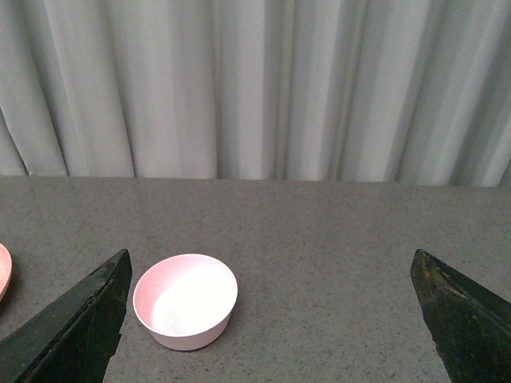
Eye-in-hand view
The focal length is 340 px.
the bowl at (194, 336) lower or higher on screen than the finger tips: lower
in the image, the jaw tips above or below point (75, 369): above
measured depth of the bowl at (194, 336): 357 mm
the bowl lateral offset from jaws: 53 mm left
